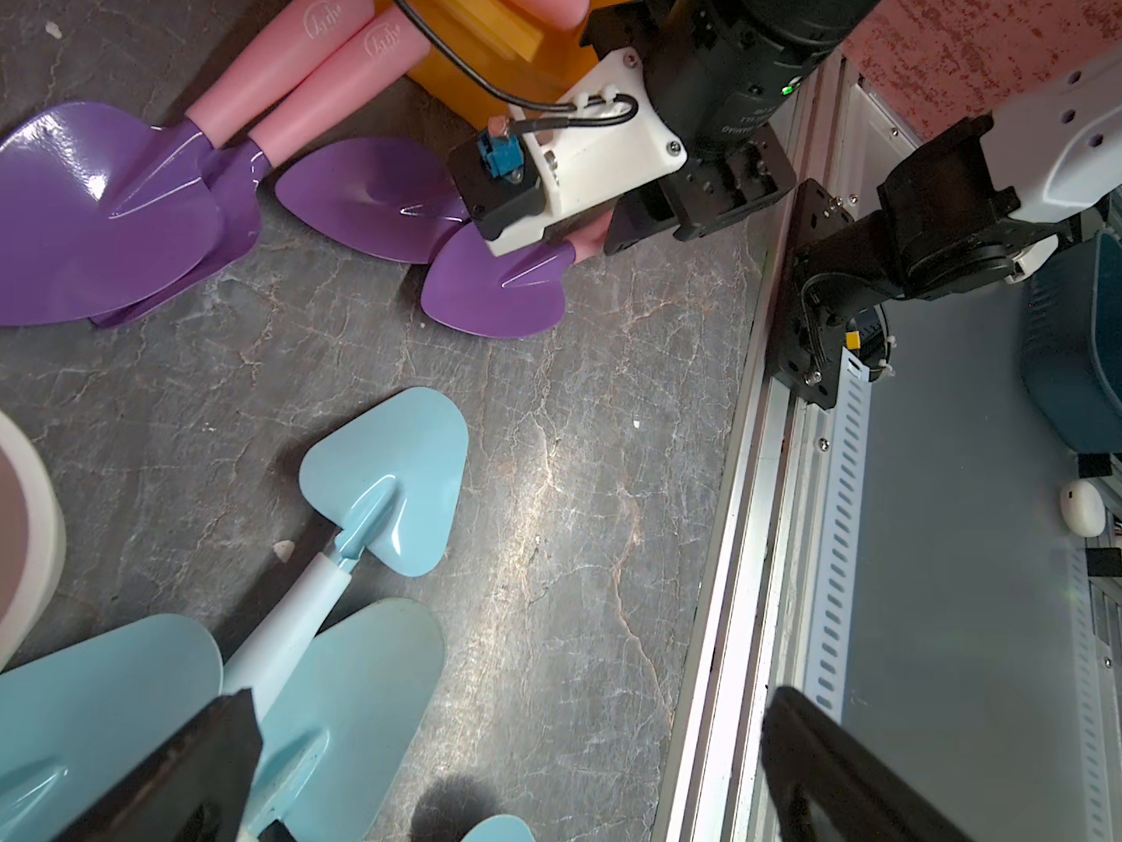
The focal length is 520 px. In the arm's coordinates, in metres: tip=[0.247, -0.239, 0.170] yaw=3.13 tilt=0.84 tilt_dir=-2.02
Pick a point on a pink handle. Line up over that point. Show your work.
Pink handle: at (327, 13)
Going straight down, the gripper lands at: (359, 636)
Error right in the image ≈ -0.040 m
Error up in the image ≈ 0.258 m
Image right, in the arm's axes = (cos(yaw), sin(yaw)) = (cos(3.13), sin(3.13)) = (-1.000, 0.012)
Image up, in the arm's axes = (-sin(yaw), cos(yaw)) = (-0.012, -1.000)
Move = error right × image right + error up × image up = -0.040 × (-1.000, 0.012) + 0.258 × (-0.012, -1.000) = (0.037, -0.258) m
Target = tip + move = (0.247, -0.239) + (0.037, -0.258) = (0.284, -0.497) m
Distance to move = √(0.037² + (-0.258)²) = 0.261 m
Lined up already (within 0.02 m)? 0.261 ≥ 0.02, so no
